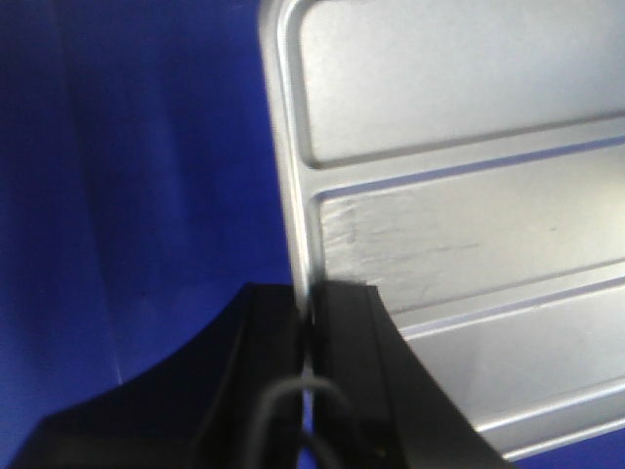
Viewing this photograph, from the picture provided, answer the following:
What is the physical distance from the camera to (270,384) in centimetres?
8.0

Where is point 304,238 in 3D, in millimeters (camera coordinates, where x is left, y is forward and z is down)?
(-1, 118, 6)

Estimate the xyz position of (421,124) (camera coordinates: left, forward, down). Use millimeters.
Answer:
(-32, 129, -24)

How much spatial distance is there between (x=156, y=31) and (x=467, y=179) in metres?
0.203

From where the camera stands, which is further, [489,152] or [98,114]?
[98,114]

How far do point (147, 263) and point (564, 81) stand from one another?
0.214m

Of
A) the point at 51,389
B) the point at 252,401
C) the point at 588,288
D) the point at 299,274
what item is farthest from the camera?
the point at 51,389

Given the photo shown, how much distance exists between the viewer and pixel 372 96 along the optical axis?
12.4 cm

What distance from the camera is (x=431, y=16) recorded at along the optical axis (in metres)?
0.125

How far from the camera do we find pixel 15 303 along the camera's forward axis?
8.55 inches

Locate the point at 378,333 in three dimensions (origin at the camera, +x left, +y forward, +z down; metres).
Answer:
(-0.015, 0.094, 0.024)

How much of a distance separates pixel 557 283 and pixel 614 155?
0.138 feet

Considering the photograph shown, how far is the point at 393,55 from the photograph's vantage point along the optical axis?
0.406ft

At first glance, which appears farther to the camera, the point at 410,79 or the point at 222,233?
the point at 222,233

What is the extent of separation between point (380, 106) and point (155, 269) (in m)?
0.182

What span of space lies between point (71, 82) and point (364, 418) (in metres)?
0.251

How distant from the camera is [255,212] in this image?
274 millimetres

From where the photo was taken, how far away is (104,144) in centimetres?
26.2

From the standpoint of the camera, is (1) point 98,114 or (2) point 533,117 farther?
(1) point 98,114

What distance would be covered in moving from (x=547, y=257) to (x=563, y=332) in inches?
1.08

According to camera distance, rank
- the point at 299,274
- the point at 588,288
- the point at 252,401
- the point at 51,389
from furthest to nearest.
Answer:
the point at 51,389 → the point at 588,288 → the point at 299,274 → the point at 252,401

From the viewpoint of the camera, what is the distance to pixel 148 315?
10.30 inches

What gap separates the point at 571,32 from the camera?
0.134 meters
